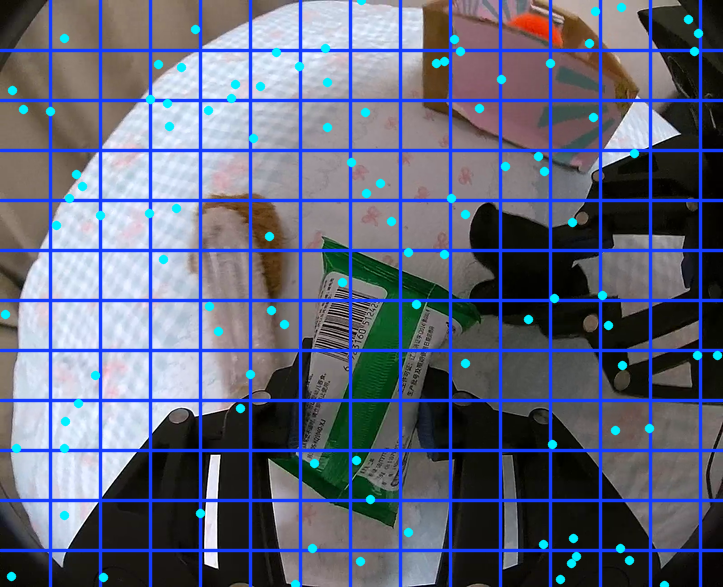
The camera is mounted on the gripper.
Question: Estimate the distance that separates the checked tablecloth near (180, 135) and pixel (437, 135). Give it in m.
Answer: 0.274

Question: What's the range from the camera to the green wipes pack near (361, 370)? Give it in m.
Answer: 0.101

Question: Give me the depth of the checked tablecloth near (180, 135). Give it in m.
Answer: 0.235

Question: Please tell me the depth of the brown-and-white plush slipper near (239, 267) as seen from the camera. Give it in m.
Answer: 0.149

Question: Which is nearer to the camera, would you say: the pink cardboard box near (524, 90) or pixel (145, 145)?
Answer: pink cardboard box near (524, 90)

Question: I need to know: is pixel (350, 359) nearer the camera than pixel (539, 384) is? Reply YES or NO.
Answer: YES

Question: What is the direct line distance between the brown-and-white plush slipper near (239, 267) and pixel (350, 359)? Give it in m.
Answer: 0.089

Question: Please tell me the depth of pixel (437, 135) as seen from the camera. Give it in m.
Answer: 0.212

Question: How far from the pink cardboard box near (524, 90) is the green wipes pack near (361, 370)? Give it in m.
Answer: 0.221

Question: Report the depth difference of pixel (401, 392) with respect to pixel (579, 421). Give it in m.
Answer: -0.024

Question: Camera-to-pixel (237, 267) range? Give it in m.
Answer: 0.149

